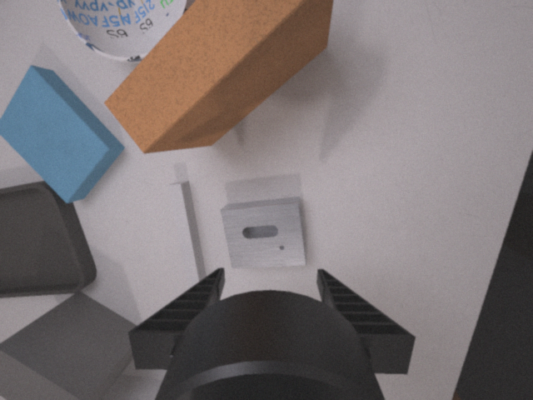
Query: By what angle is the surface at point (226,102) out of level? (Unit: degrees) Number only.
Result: 90
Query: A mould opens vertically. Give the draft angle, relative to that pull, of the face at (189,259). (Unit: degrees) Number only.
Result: 90
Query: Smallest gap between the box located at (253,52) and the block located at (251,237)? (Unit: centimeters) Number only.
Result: 6
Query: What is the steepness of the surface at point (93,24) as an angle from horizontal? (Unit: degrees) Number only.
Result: 68
